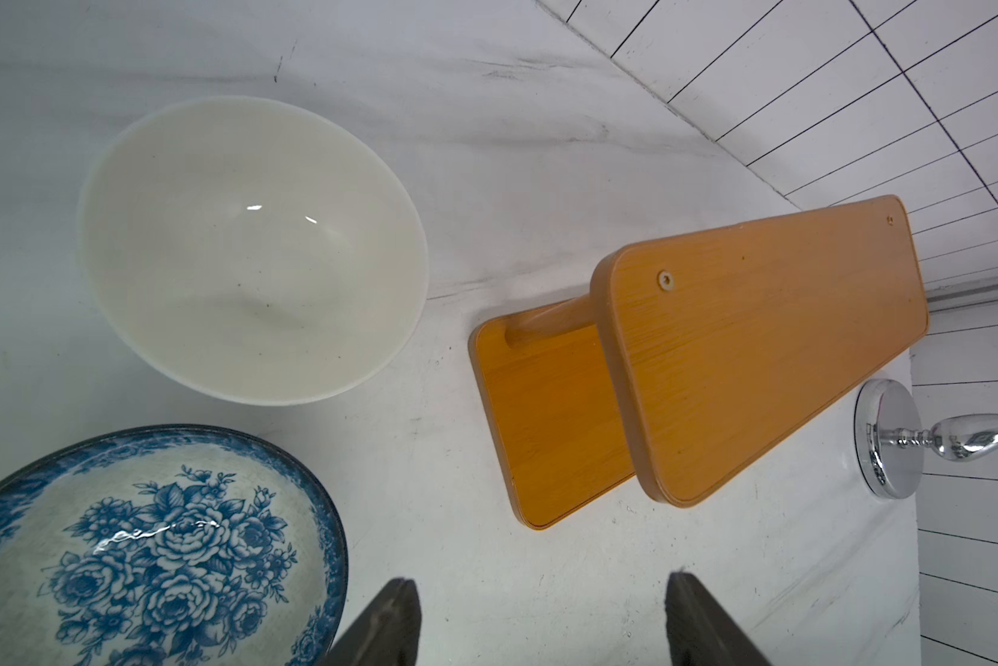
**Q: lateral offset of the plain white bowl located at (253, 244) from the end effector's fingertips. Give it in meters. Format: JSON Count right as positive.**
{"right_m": -0.144}

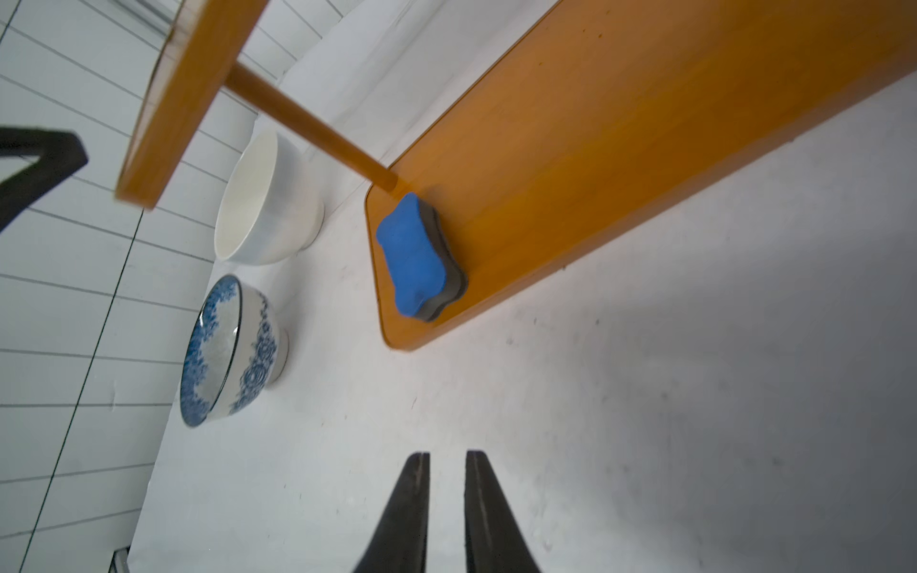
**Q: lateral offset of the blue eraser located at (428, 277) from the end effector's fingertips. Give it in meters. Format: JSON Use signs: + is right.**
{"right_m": -0.011}

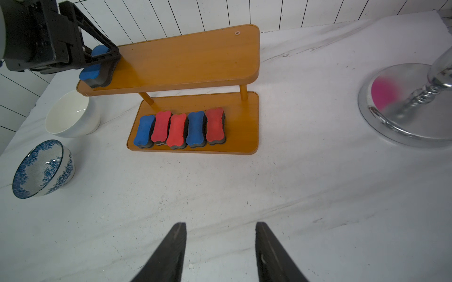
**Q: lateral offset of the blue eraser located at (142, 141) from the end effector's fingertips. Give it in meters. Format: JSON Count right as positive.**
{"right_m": -0.167}

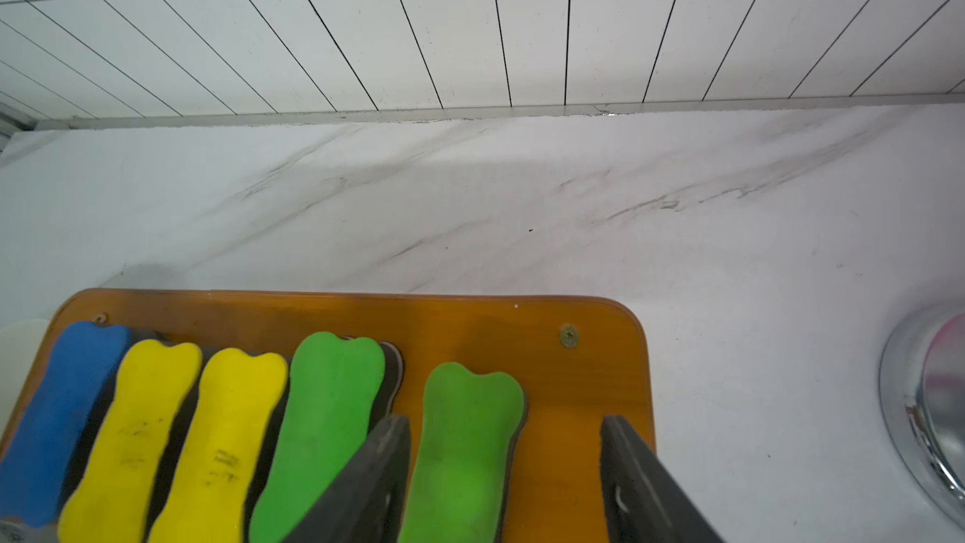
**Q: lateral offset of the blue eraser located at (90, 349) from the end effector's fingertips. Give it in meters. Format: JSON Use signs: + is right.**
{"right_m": -0.186}

